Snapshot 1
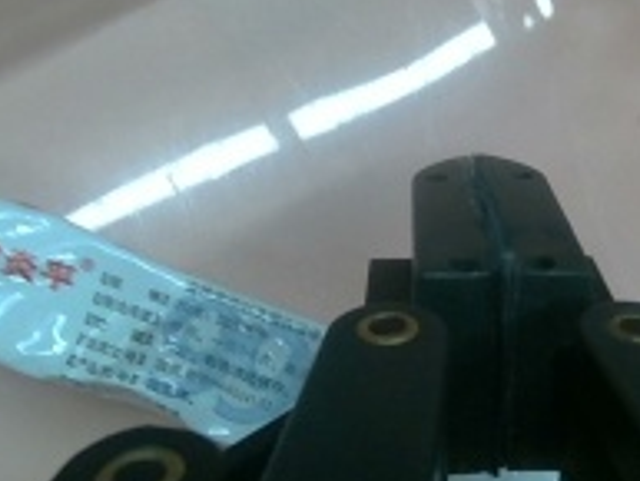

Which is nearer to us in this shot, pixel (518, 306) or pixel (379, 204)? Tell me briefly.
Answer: Pixel (518, 306) is nearer the lens.
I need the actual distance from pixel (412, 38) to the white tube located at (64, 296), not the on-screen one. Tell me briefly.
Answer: Straight line: 0.073 m.
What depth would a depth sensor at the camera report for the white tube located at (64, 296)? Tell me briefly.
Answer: Its depth is about 0.108 m.
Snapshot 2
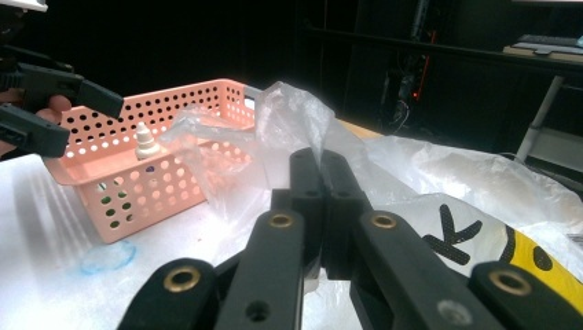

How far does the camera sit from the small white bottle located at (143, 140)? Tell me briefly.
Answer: Maybe 0.358 m.
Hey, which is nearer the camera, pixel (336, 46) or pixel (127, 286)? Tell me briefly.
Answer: Going with pixel (127, 286).
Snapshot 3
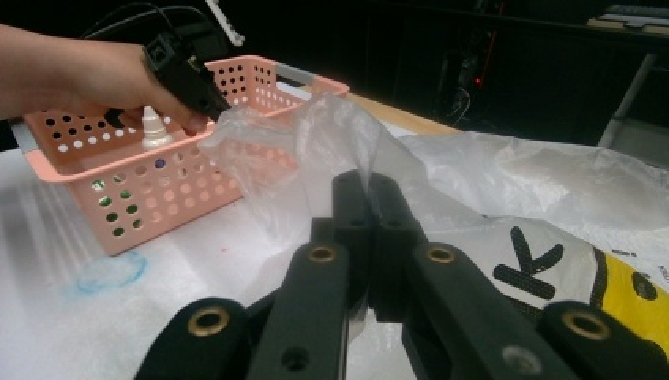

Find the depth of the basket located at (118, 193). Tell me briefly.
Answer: Around 0.258 m.
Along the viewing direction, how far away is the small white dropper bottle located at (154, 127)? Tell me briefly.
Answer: It's roughly 0.332 m from the lens.
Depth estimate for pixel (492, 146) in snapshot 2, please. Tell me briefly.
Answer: I'd say 1.550 m.
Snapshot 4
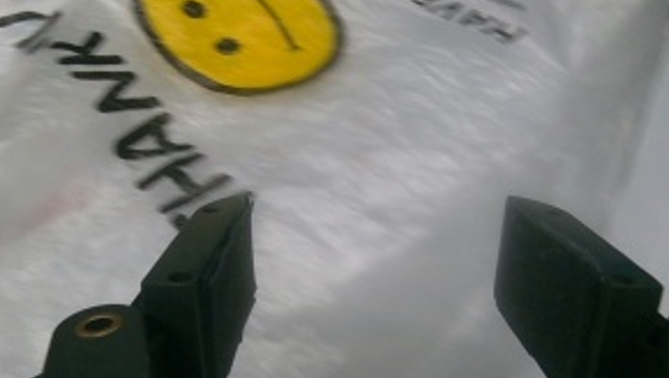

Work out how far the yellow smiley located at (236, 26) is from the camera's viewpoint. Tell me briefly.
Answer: Around 0.247 m.
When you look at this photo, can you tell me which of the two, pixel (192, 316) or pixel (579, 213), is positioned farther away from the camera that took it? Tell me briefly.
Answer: Pixel (579, 213) is deeper.
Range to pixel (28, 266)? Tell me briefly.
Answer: 0.158 m from the camera.
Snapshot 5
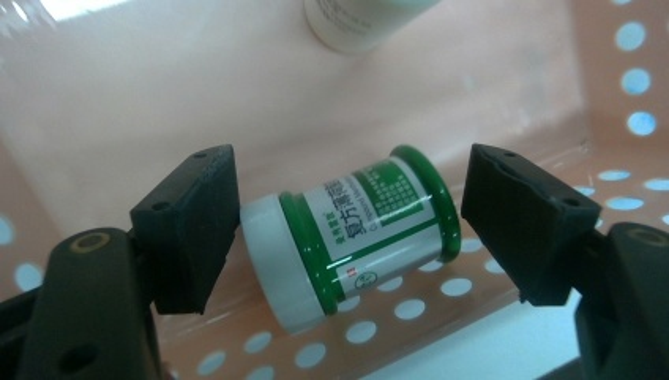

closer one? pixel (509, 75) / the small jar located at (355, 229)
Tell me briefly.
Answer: The small jar located at (355, 229) is the nearer one.
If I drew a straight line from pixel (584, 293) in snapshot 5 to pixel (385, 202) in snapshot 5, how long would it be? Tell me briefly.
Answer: I'd say 0.047 m.
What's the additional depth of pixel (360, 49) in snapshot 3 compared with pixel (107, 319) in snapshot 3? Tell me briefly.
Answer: Depth difference is 1.214 m.
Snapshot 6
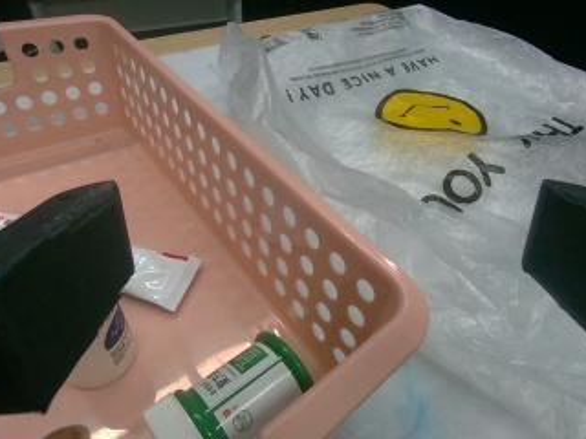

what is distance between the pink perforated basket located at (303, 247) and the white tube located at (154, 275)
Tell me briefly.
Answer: About 0.092 m, straight-line.
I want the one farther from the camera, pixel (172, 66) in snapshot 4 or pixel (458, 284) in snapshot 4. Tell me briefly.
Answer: Pixel (172, 66) in snapshot 4 is more distant.
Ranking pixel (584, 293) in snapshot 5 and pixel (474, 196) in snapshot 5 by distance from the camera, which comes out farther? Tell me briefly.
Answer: Pixel (474, 196) in snapshot 5 sits farther back.
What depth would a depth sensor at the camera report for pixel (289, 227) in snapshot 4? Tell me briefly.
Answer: Somewhere near 0.165 m.
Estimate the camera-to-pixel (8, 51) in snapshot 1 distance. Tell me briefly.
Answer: Somewhere near 0.133 m.
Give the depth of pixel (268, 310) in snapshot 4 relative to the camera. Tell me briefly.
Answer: 0.140 m, roughly.
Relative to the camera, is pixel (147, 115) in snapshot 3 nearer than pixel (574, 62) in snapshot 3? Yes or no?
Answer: Yes
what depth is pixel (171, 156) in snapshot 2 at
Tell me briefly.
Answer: Pixel (171, 156) in snapshot 2 sits about 0.301 m away.
